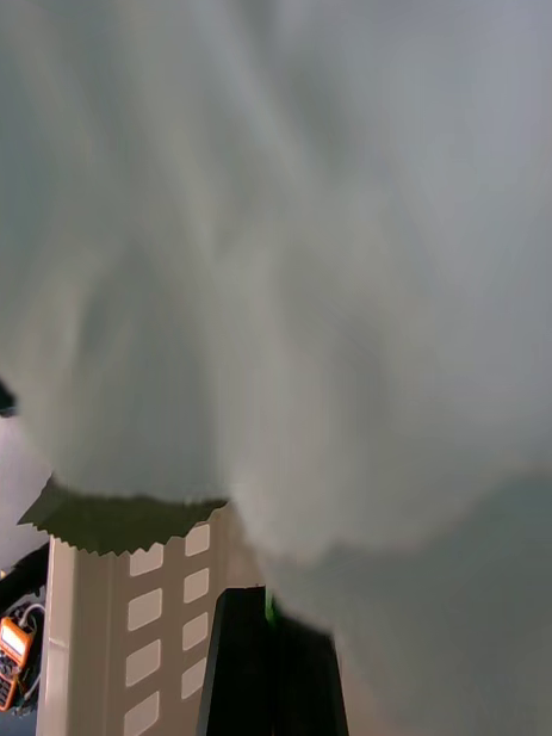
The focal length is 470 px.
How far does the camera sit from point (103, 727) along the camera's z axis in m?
0.207

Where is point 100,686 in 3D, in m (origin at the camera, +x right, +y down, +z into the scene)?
(-0.079, 0.143, 0.207)

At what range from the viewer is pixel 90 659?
20.4 centimetres

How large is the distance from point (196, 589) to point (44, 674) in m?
0.085

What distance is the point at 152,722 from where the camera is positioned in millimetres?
231

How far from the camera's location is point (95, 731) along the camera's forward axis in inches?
8.02

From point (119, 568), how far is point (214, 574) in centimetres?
7.5

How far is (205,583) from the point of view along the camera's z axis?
10.74 inches

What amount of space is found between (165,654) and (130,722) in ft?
0.103

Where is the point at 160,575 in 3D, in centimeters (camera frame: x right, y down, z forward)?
(-6.0, 10.8, 24.3)

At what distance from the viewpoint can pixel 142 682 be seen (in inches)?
8.95

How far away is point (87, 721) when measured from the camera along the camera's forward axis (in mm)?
201

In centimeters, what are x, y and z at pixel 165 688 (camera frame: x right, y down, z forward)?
(-5.8, 16.7, 24.0)

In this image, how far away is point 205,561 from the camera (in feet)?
0.899

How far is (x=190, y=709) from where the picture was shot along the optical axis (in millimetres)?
254
